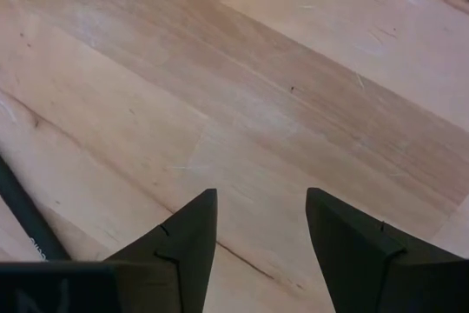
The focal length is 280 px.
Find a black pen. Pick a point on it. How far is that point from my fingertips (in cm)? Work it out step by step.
Where the fingertips would meet: at (268, 205), depth ≈ 10.9 cm
Black pen: at (17, 199), depth ≈ 15.1 cm
Forward = object depth - fingertip depth = 15.1 - 10.9 = 4.2 cm
Right of the fingertips ≈ -13.1 cm
Down from the fingertips ≈ 0.4 cm
Straight-line distance = √(forward² + right² + down²) = √(4.2² + (-13.1)² + 0.4²) = 13.8 cm
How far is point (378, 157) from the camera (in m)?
0.112
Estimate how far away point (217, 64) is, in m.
0.121
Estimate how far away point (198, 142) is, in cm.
12.8
